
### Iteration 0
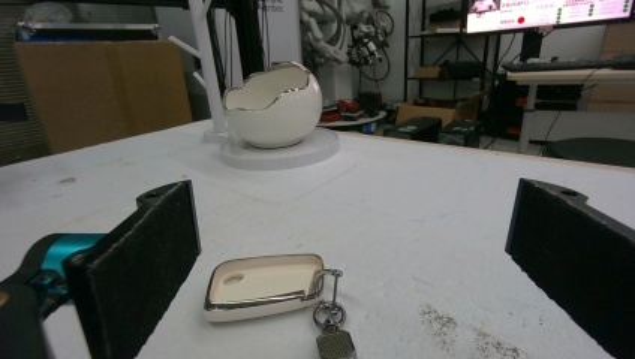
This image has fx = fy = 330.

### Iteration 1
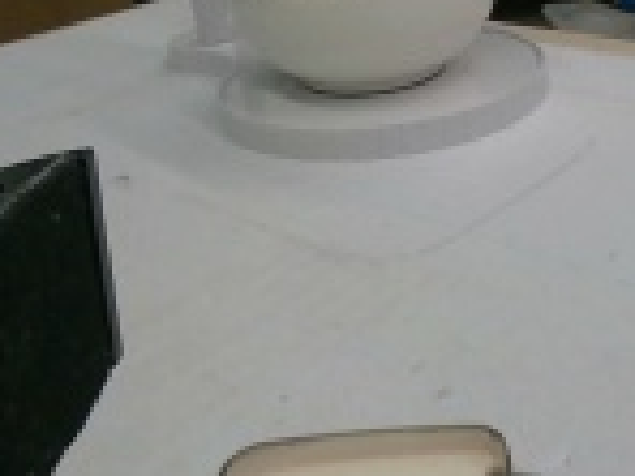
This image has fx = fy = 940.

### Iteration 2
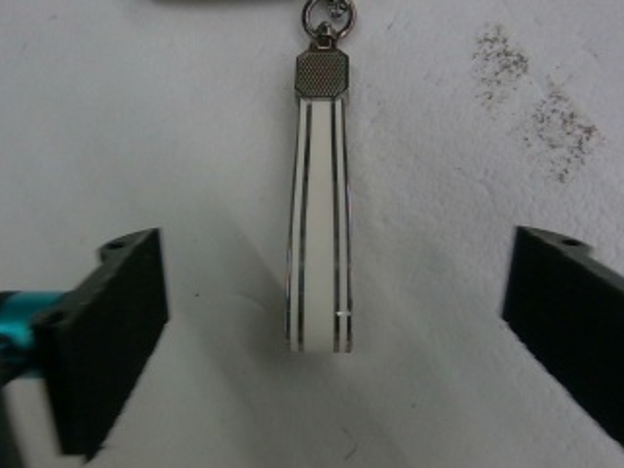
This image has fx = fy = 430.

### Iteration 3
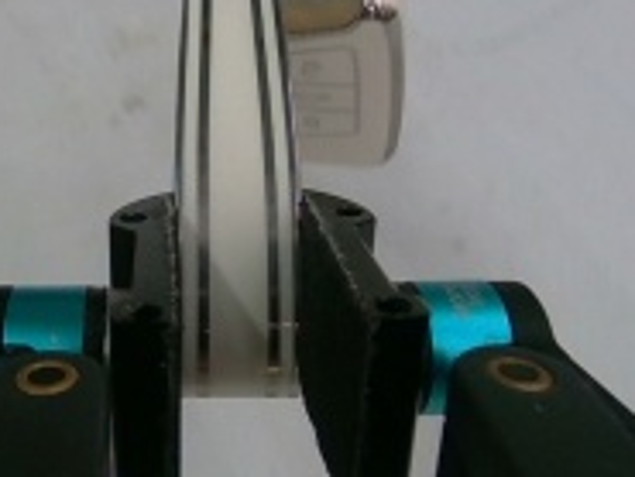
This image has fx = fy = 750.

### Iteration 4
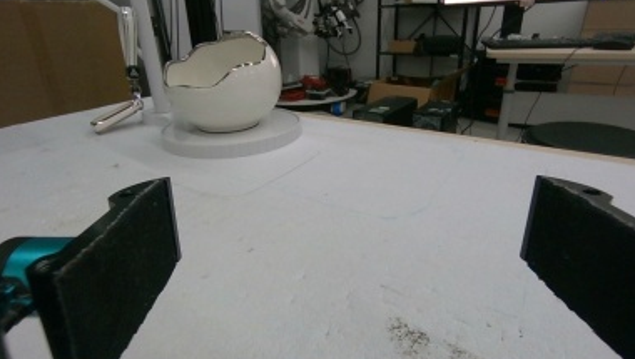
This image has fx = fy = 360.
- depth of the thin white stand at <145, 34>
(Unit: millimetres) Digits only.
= 473
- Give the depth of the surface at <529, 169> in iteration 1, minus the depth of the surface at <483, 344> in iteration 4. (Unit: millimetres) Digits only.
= 218
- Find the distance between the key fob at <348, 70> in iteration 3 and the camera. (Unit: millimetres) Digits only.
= 169
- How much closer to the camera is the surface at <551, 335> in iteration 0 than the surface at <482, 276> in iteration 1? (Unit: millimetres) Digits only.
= 154
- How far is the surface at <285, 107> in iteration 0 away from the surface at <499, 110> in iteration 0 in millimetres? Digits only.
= 2573
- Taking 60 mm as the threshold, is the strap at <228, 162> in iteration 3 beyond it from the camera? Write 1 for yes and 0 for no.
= 1
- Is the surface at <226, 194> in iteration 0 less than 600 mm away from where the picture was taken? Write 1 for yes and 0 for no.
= 1
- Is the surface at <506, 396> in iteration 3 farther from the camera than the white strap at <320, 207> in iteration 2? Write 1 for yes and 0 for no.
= 0
